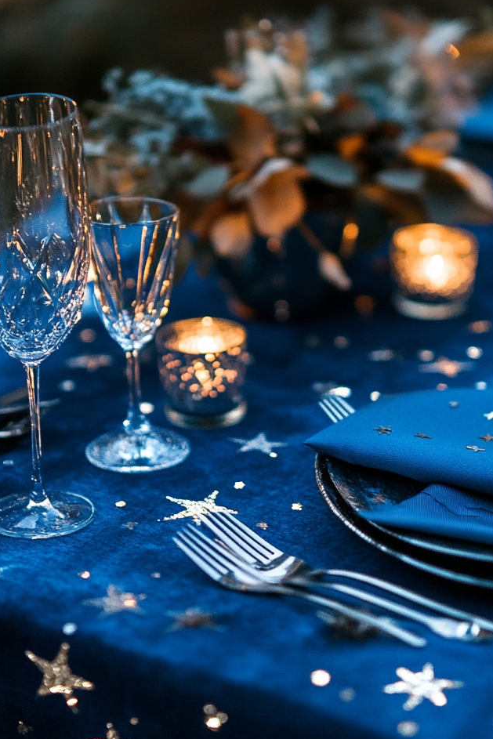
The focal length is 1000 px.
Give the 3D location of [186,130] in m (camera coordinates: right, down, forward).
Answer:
(-0.07, -0.26, 1.10)

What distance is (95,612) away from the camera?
2.16 feet

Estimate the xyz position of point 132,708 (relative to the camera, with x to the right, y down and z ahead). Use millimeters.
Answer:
(-72, 213, 626)

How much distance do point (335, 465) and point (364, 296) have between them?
47cm

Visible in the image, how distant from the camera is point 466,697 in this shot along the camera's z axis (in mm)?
575

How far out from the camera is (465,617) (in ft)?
2.06

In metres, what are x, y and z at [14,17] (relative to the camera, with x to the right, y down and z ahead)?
(-0.70, -1.06, 3.01)

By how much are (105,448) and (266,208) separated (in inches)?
12.4

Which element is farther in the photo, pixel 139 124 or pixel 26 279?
pixel 139 124

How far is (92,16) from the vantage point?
10.4 feet

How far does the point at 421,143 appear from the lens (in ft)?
3.72

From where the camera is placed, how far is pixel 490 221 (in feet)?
3.67

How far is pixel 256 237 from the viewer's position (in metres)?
1.09

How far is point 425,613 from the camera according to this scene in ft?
2.09

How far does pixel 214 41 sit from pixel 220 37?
0.11 ft

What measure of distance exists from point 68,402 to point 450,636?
1.58ft

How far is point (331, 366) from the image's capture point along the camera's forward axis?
1.03m

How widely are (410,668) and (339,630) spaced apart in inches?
2.1

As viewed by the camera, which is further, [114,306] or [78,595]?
[114,306]

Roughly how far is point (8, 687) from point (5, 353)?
0.49m

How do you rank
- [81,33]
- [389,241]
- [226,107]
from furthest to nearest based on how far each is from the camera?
[81,33]
[389,241]
[226,107]

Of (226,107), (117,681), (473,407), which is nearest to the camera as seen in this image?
(117,681)

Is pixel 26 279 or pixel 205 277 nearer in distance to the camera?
pixel 26 279
